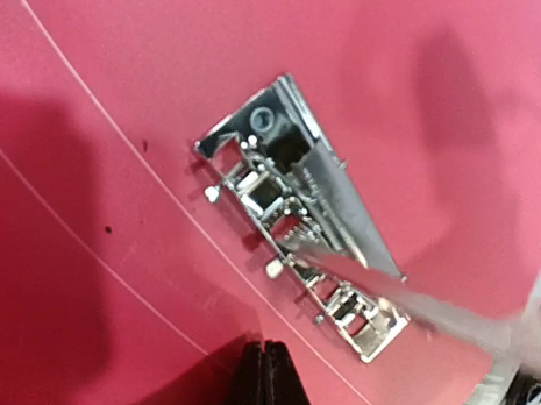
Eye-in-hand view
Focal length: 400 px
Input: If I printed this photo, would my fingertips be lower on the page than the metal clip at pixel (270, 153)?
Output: Yes
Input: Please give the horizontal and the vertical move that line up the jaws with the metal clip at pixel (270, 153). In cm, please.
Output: 0.1 cm right, then 4.8 cm up
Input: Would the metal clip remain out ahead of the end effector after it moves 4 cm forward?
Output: No
